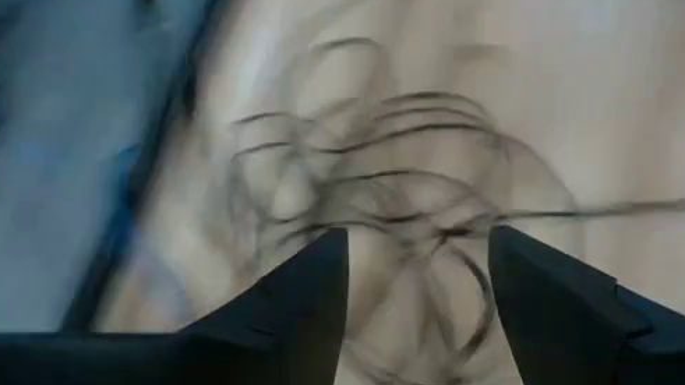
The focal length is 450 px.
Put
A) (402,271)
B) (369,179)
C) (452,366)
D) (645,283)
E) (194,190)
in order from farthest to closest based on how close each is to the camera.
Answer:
(194,190)
(369,179)
(402,271)
(452,366)
(645,283)

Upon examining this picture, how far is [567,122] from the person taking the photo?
8.85 inches

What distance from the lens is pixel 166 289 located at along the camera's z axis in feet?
1.054

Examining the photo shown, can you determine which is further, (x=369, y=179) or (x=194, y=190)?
(x=194, y=190)

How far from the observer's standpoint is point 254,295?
72mm

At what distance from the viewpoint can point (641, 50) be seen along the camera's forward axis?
0.216 metres

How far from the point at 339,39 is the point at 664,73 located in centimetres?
19.5

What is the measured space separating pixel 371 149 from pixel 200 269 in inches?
5.63

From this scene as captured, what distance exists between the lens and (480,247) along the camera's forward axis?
0.756 feet

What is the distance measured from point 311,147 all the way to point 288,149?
19mm

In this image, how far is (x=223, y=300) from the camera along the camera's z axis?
29.7 cm

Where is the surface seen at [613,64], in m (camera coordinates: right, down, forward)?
(0.139, -0.066, 0.221)

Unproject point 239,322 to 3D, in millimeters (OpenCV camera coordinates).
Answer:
(-14, 18, 64)

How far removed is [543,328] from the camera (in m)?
0.074

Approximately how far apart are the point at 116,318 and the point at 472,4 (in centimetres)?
32.6

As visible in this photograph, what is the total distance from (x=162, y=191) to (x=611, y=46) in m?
0.314

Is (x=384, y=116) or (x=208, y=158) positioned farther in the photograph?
(x=208, y=158)

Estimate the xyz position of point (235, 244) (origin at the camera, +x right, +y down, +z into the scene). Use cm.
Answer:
(-7.1, 3.4, 30.5)

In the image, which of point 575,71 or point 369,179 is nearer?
point 575,71

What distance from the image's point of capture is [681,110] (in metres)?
0.201

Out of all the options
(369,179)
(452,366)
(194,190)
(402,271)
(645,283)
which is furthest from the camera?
(194,190)

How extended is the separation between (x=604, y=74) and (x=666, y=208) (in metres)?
0.074

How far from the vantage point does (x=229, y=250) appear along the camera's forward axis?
1.005 ft
